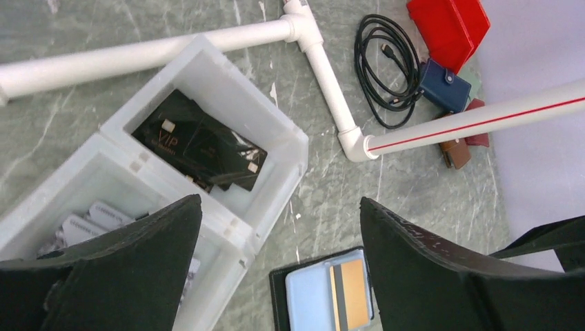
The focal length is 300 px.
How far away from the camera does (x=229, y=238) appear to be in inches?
9.89

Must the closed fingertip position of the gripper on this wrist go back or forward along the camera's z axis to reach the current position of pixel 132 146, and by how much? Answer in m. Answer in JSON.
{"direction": "forward", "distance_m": 0.071}

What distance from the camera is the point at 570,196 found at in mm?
648

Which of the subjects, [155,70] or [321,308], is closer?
[155,70]

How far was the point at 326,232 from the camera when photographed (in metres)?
0.404

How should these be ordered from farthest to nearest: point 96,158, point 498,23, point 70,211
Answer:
point 498,23 → point 70,211 → point 96,158

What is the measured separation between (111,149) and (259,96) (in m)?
0.134

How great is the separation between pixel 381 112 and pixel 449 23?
23.4 centimetres

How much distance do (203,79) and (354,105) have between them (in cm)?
25.5

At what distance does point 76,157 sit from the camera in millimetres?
201

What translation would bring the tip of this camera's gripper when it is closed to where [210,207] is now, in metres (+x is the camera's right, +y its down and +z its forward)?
(-0.060, 0.015, 0.096)

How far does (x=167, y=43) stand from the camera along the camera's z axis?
0.298 metres

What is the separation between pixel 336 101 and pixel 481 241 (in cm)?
46.8

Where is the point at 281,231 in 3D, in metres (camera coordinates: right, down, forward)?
(-0.013, 0.079, 0.367)

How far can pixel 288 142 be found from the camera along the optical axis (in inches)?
12.48

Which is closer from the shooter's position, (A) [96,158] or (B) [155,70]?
(A) [96,158]

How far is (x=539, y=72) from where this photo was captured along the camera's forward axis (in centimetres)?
67.8

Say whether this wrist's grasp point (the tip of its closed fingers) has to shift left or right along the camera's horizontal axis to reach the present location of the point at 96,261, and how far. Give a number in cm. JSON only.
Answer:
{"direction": "left", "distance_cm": 4.1}

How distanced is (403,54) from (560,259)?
392 mm

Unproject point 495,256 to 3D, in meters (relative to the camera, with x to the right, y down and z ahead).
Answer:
(0.224, 0.097, 0.323)

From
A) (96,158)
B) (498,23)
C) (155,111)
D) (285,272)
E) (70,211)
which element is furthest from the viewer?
(498,23)

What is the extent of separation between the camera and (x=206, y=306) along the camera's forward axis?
0.877 feet

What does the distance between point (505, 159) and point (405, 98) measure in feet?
1.336

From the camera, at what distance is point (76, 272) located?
0.208 feet

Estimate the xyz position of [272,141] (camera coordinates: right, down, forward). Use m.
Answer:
(-0.022, -0.029, 0.331)

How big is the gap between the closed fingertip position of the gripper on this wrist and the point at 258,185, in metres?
0.208
